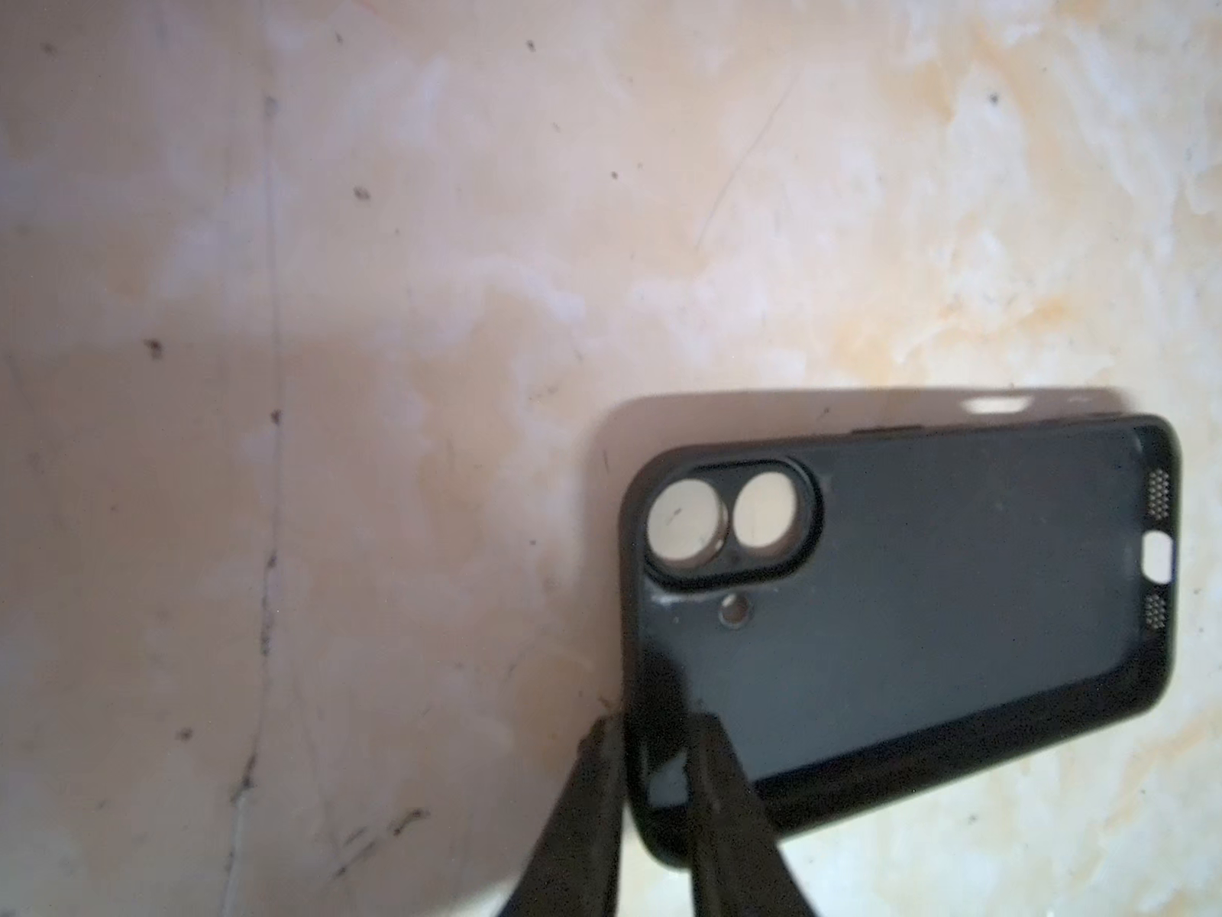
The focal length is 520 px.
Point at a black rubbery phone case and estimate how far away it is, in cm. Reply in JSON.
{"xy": [943, 604], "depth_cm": 11.9}
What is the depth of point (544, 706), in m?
0.094
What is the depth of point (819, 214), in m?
0.106
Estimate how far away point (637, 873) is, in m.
0.102
